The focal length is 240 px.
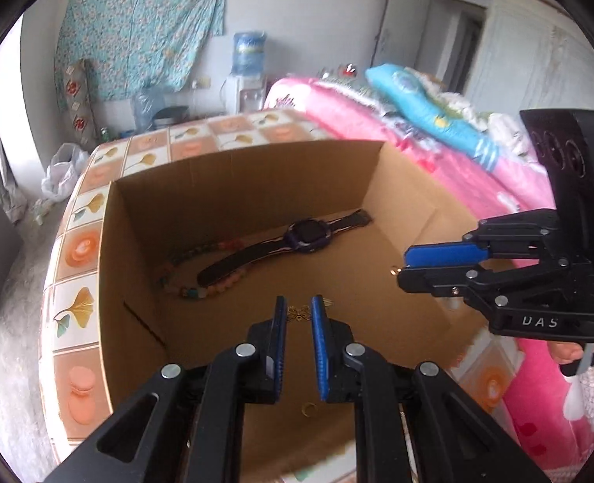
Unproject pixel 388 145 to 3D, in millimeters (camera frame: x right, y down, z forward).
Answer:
(112, -118, 263)

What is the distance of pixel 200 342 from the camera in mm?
188

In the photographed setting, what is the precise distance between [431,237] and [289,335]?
188 millimetres

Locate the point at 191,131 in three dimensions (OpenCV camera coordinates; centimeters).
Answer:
(-24.0, -25.2, 47.1)

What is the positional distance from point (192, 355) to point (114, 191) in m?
0.154

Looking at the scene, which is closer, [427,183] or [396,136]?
[427,183]

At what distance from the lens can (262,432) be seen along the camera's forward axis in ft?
0.477

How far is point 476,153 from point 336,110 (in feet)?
1.410

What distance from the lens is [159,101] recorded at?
134.2cm

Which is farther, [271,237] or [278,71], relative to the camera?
[278,71]

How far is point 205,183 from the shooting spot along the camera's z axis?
209 millimetres

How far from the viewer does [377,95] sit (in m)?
0.611

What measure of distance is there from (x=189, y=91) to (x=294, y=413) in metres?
2.068

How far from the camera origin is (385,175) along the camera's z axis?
0.284 m

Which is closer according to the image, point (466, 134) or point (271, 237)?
point (271, 237)

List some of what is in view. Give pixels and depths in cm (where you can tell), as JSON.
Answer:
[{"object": "dark watch", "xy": [307, 234], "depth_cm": 27.4}, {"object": "bead necklace", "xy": [202, 289]}, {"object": "water dispenser", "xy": [248, 63]}, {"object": "small gold ring", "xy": [308, 410]}, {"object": "pink bedspread", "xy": [412, 141], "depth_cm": 48.7}, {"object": "open cardboard box", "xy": [112, 258], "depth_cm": 12.1}]

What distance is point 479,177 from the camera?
0.471 metres

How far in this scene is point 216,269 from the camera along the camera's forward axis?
236 mm
